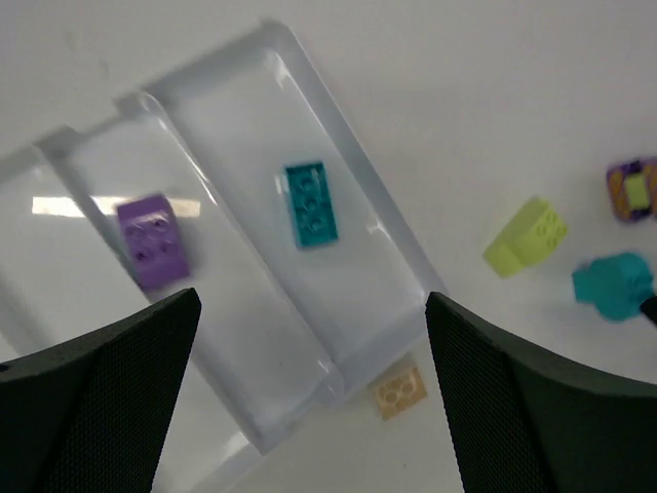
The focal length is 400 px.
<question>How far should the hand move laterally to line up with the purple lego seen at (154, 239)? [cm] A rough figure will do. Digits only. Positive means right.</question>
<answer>-11</answer>
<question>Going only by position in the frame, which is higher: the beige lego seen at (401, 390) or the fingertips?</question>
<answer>the fingertips</answer>
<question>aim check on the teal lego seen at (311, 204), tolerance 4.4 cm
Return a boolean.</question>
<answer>false</answer>
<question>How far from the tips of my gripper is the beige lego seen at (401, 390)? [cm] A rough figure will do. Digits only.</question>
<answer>24</answer>
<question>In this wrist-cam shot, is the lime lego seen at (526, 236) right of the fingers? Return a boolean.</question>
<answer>true</answer>
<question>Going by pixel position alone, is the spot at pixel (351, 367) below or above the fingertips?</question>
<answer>below</answer>
